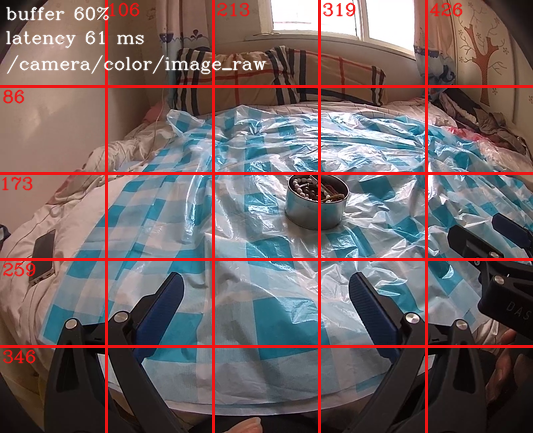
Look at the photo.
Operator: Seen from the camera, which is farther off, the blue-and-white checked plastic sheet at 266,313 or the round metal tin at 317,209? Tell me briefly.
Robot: The round metal tin.
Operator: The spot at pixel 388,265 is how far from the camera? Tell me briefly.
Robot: It's roughly 212 mm from the lens.
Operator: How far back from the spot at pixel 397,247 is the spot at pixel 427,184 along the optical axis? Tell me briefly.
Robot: by 81 mm
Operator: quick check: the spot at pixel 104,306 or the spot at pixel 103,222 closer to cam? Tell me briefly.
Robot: That would be the spot at pixel 104,306.
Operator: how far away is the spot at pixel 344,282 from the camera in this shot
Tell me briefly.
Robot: Approximately 212 mm.
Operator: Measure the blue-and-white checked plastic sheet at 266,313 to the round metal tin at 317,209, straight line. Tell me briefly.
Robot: About 163 mm.
